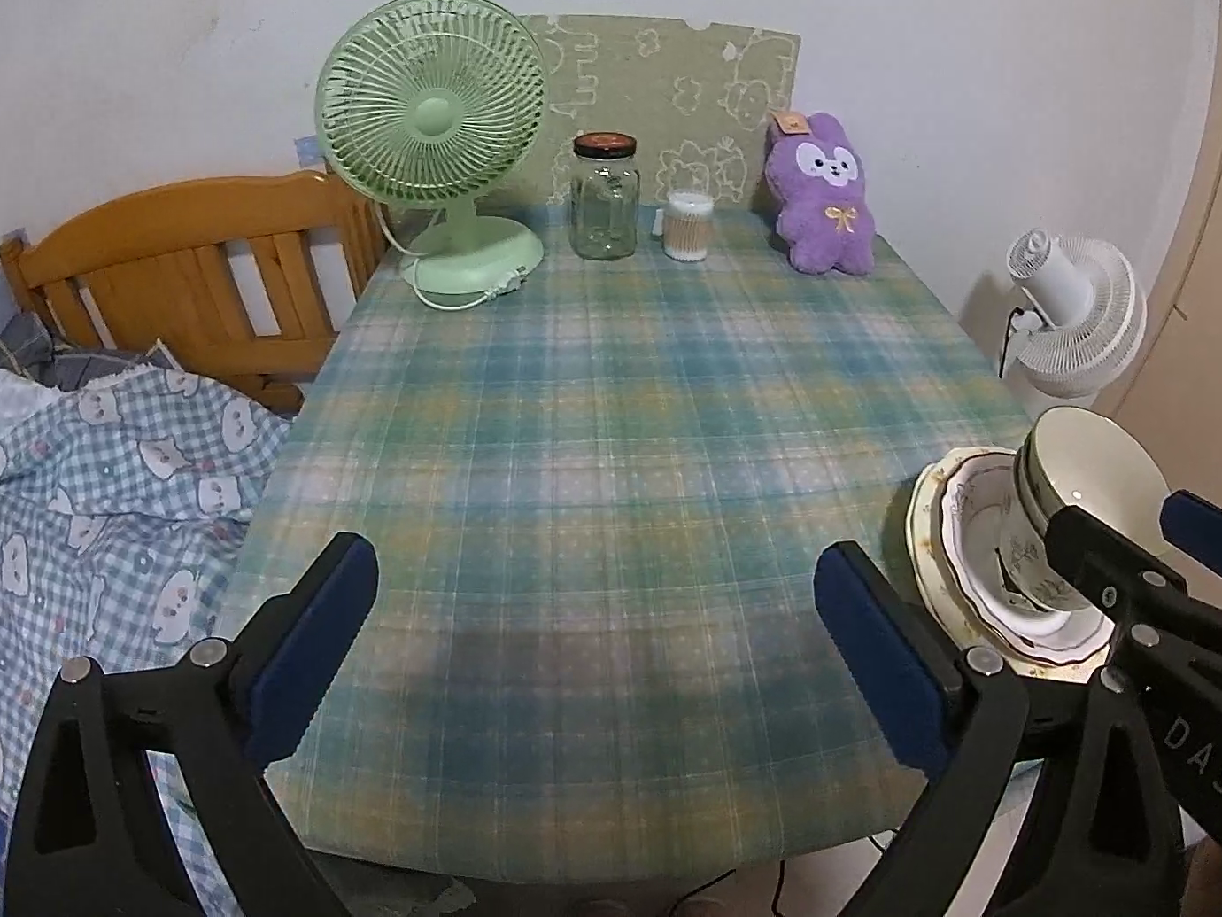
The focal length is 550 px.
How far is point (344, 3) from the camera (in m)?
0.516
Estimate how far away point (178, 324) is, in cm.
77.0
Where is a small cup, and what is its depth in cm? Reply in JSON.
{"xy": [687, 211], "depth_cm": 59.9}
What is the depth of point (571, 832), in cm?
20.6
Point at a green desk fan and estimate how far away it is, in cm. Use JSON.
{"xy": [432, 90], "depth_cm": 40.2}
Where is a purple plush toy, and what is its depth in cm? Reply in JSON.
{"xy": [810, 171], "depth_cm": 59.9}
